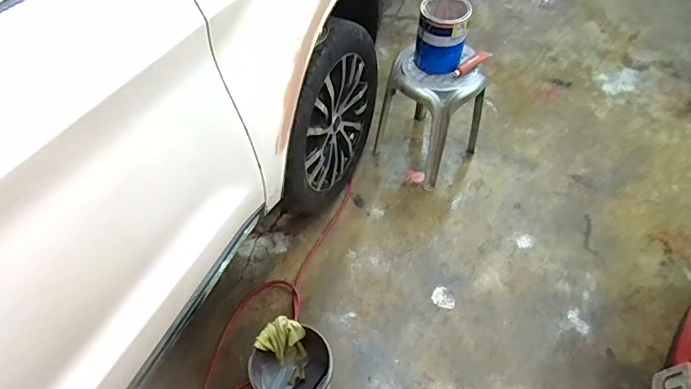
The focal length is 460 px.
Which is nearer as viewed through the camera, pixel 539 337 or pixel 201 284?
pixel 201 284

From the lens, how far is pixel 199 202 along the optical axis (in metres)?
1.100

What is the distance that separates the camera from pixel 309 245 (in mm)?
1767

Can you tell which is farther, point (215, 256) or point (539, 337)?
point (539, 337)

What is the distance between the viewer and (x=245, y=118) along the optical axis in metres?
1.076

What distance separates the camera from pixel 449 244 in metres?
1.807

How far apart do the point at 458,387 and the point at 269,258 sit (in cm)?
81.0

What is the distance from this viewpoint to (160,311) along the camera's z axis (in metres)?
1.071

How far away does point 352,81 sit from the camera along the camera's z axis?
163.0cm

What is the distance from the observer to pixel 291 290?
164.5cm

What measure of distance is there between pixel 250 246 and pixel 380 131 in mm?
755

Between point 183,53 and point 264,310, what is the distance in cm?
98.4

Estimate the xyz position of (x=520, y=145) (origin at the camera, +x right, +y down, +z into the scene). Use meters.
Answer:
(0.794, -0.221, 2.145)

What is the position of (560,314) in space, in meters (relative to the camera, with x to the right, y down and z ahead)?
(0.751, 0.422, 1.616)

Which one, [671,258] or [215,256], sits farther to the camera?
[671,258]

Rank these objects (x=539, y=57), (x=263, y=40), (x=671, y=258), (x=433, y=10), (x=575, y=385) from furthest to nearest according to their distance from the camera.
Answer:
(x=539, y=57)
(x=671, y=258)
(x=433, y=10)
(x=575, y=385)
(x=263, y=40)

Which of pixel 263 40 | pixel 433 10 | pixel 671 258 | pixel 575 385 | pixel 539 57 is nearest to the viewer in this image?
pixel 263 40

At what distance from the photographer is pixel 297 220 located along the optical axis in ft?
6.320

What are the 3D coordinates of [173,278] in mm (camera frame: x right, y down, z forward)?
(-413, 201, 1087)

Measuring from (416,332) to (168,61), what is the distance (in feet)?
3.762

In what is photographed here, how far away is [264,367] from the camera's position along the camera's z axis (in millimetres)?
1335

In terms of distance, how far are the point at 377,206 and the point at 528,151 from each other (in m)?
0.805

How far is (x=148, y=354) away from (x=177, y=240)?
27.7 centimetres
